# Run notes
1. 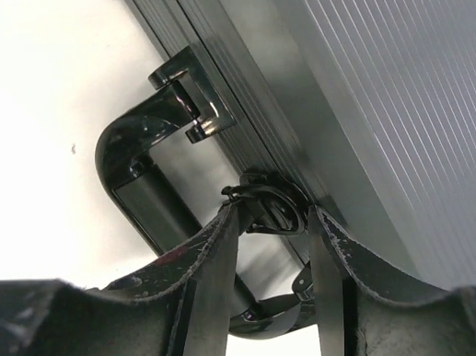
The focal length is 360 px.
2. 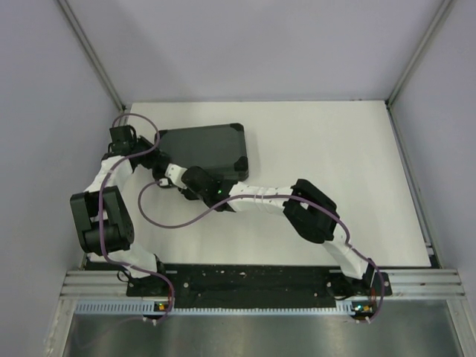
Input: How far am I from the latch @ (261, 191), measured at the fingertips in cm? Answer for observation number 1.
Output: 1.3 cm.
